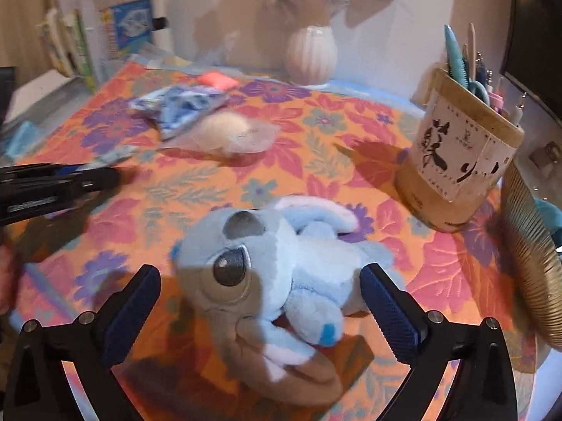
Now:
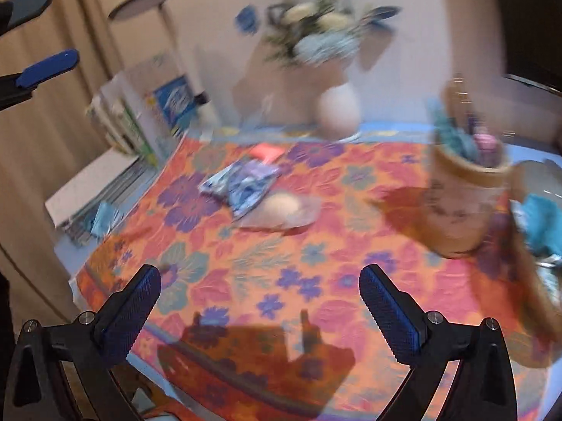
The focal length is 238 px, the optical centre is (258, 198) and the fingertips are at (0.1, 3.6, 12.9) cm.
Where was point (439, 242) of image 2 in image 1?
[428, 207]
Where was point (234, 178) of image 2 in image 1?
[172, 93]
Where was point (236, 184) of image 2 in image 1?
[172, 97]
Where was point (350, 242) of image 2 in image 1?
[311, 187]
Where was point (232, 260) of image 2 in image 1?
[147, 189]
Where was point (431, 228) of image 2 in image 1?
[421, 185]
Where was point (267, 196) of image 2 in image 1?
[209, 116]
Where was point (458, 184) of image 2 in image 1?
[470, 128]
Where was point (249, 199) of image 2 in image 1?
[185, 118]
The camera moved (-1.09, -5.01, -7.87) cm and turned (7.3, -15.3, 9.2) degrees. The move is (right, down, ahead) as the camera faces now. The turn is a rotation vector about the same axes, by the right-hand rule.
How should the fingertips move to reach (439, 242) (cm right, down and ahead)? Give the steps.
Same point in image 1: (428, 207)
Lens distortion: too large to triangulate
Estimated depth ≈ 19.9 cm
Right of the camera ≈ 19.7 cm
Down from the camera ≈ 4.8 cm
From the fingertips = (right, down, depth) - fingertips = (19.7, 4.8, 19.9) - (0.1, 3.6, 12.9) = (19.6, 1.2, 7.0) cm
If I closed now, would that point be between the fingertips? no
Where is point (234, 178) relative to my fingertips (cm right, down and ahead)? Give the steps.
Same point in image 1: (172, 93)
Lens distortion: too large to triangulate
Estimated depth ≈ 35.9 cm
Right of the camera = (x - centre x) * depth / focal length = (234 - 258) * 35.9 / 238 = -3.6 cm
Down from the camera = (y - centre y) * depth / focal length = (178 - 198) * 35.9 / 238 = -3.0 cm
From the fingertips = (right, down, depth) - fingertips = (-3.6, -3.0, 35.9) - (0.1, 3.6, 12.9) = (-3.7, -6.6, 23.0) cm
If I closed now, would that point be between the fingertips? no
